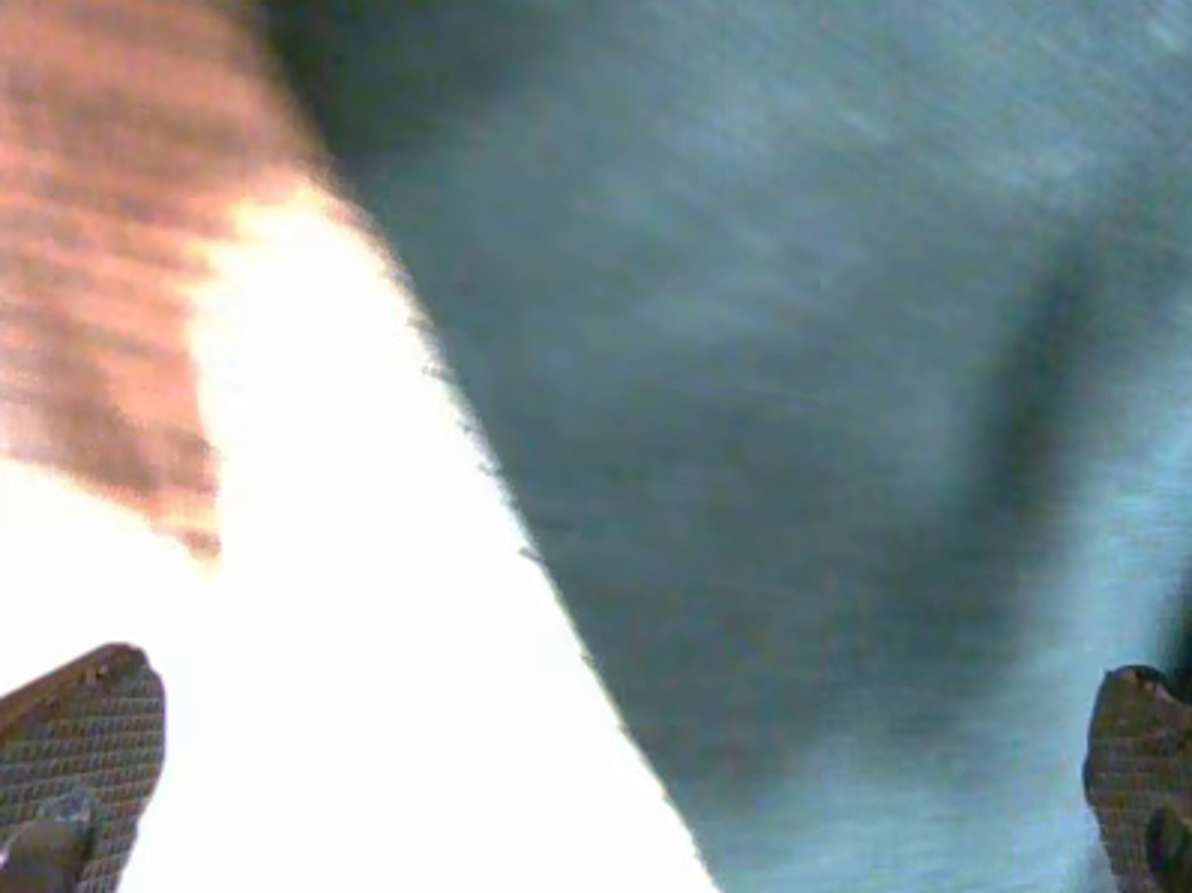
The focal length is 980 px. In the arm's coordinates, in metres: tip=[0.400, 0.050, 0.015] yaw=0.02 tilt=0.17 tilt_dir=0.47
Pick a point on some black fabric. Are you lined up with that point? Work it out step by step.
Black fabric: at (780, 73)
Going straight down, the gripper lands at: (593, 553)
Gap right in the picture ≈ 0.020 m
Gap up in the picture ≈ 0.056 m
Picture right, in the arm's axes = (cos(yaw), sin(yaw)) = (cos(0.02), sin(0.02)) = (1.000, 0.020)
Picture up, in the arm's axes = (-sin(yaw), cos(yaw)) = (-0.020, 1.000)
Move = gap right * picture right + gap up * picture up = 0.020 * (1.000, 0.020) + 0.056 * (-0.020, 1.000) = (0.019, 0.056) m
Goal = tip + move = (0.400, 0.050) + (0.019, 0.056) = (0.419, 0.106) m
Length of the move = sqrt(0.019^2 + 0.056^2) = 0.059 m
Lined up (within 0.02 m)? 0.059 >= 0.02, so no
